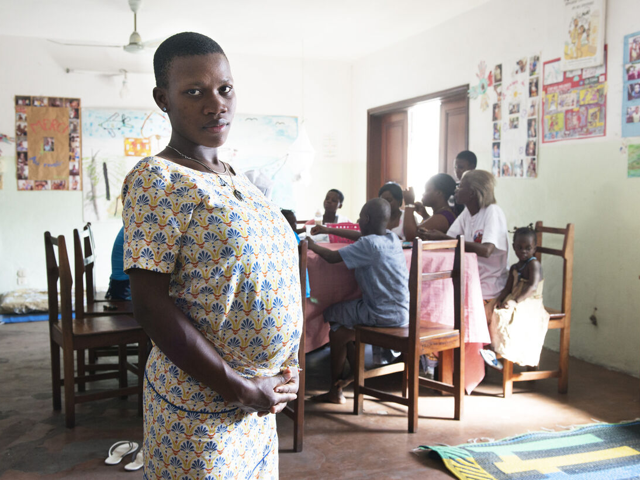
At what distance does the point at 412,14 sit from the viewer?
503 cm

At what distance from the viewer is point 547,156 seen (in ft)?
13.4

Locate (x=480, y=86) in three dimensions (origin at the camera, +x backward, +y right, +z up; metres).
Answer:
(-4.73, 1.33, 1.27)

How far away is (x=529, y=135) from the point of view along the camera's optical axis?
166 inches

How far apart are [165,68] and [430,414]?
2382mm

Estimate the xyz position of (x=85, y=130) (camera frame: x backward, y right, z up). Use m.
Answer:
(-6.07, -2.53, 1.18)

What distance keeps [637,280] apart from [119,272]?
3089mm

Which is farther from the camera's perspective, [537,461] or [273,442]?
[537,461]

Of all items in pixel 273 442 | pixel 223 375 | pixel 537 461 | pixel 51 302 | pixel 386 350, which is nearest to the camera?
pixel 223 375

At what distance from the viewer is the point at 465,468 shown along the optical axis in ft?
7.43

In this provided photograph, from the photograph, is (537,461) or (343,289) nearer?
(537,461)

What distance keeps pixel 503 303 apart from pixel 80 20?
4529mm

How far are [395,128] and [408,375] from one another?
13.9 ft

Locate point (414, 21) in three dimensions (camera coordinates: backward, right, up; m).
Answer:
(-5.26, 0.87, 2.01)

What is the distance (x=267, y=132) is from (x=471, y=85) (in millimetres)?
2633

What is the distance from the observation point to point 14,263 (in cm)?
597

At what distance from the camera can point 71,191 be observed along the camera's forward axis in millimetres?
6090

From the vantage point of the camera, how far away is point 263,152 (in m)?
6.66

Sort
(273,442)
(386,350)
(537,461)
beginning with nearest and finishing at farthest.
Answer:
(273,442), (537,461), (386,350)

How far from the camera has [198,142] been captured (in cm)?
96

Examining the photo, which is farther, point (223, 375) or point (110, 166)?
point (110, 166)

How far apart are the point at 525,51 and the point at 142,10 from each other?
126 inches

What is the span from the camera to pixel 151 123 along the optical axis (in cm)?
624
